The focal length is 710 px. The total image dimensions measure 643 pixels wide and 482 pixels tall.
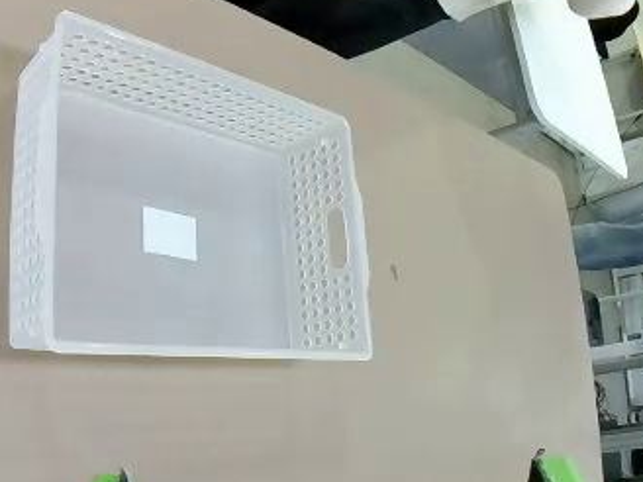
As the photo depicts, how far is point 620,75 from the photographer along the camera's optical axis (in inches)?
144.92

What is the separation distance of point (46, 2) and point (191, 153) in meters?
0.17

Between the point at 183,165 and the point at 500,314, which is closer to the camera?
the point at 183,165

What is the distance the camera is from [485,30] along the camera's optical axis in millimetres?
3295

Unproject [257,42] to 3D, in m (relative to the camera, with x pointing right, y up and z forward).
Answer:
(-0.060, 0.189, 0.654)

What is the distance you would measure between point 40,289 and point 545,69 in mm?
1152

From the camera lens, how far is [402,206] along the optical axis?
2.555 feet

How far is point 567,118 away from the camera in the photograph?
131.9 centimetres

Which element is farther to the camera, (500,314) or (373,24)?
(373,24)

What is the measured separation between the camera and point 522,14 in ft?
4.22

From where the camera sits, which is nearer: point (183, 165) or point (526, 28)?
point (183, 165)

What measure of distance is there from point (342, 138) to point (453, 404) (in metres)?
0.34

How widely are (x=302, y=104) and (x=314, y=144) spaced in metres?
0.06

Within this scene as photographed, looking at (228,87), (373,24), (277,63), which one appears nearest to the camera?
(228,87)

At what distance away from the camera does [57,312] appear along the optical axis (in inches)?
17.36

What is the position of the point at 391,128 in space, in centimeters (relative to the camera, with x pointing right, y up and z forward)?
(7.9, 12.8, 79.6)

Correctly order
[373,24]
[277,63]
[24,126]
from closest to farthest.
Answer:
[24,126], [277,63], [373,24]

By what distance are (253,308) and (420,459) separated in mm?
263

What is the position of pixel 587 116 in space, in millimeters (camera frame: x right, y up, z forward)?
(566, 268, 1430)

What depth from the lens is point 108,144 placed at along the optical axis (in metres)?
0.50

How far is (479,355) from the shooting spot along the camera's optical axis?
0.83m

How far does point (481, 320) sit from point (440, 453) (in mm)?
195

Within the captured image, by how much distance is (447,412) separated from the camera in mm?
758
